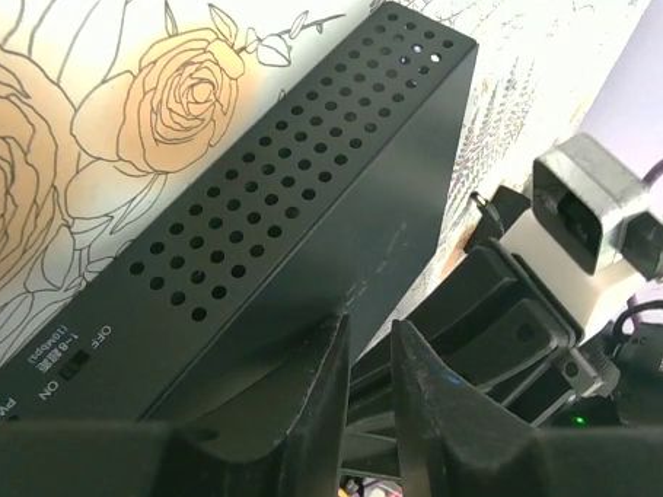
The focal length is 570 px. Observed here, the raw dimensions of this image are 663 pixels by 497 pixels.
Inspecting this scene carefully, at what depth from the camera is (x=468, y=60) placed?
0.128 metres

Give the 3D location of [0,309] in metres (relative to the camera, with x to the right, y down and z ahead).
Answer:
(-0.050, 0.009, 0.089)

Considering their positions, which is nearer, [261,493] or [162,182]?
[261,493]

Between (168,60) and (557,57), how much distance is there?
1.035ft

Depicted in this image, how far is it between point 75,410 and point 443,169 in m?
0.110

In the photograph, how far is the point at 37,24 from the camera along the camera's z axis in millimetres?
70

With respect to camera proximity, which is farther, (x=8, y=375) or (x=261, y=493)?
(x=8, y=375)

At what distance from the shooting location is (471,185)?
328mm

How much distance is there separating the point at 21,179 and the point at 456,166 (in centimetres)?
22.5

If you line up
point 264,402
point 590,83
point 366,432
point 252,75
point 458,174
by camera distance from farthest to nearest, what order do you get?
1. point 590,83
2. point 458,174
3. point 366,432
4. point 252,75
5. point 264,402

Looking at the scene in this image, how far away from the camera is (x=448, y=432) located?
0.072m

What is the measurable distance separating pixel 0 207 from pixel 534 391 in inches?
8.30

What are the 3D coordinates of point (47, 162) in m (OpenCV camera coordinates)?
(-0.039, -0.012, 0.082)

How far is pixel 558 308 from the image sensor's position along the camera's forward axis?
0.232 metres

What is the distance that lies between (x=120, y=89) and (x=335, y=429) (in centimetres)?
6.9

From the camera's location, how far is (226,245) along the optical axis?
103 millimetres

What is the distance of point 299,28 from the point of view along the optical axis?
0.113 m

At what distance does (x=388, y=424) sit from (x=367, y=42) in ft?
0.521

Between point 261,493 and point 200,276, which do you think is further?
point 200,276

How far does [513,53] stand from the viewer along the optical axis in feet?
0.833

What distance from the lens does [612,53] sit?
0.569 metres

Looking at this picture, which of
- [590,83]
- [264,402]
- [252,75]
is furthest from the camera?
[590,83]

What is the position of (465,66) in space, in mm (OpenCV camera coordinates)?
(30, -41, 128)
